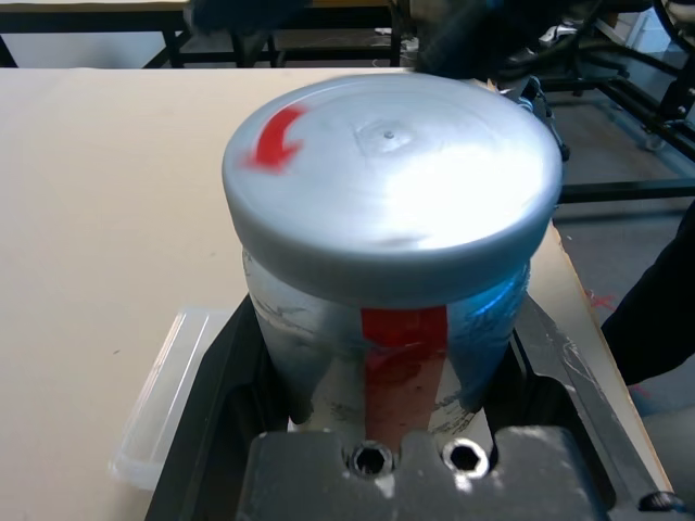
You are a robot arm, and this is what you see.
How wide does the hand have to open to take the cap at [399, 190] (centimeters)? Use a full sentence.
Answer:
A grasp on the cap at [399, 190] requires a jaw opening of about 5.0cm.
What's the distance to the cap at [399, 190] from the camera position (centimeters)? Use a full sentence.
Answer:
The image puts the cap at [399, 190] at a depth of 6.1cm.
